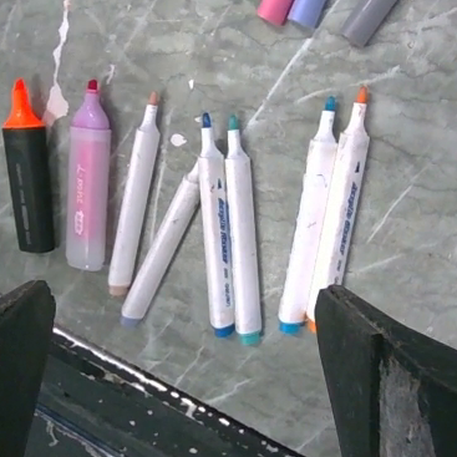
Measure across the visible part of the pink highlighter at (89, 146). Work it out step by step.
Actual span ≈ 10.3 cm
Opposite edges: (84, 269), (92, 80)
Apparent span = √((92 - 84)² + (269 - 80)²) = 189 px
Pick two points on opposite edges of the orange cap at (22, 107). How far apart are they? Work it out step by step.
Actual span ≈ 2.8 cm
Opposite edges: (21, 78), (23, 127)
Apparent span = √((23 - 21)² + (127 - 78)²) = 49 px
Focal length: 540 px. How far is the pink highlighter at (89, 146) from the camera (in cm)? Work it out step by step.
Depth = focal length × actual span / apparent span = 540 × 10.3 / 189 = 29.4 cm
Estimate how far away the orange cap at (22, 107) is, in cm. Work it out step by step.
Depth = focal length × actual span / apparent span = 540 × 2.8 / 49 = 30.9 cm
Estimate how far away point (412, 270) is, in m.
0.239
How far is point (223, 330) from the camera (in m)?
0.275
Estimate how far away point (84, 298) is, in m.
0.323
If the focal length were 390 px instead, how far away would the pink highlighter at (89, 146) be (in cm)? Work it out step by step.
Depth = focal length × actual span / apparent span = 390 × 10.3 / 189 = 21.3 cm
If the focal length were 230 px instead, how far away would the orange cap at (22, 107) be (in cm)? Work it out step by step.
Depth = focal length × actual span / apparent span = 230 × 2.8 / 49 = 13.1 cm
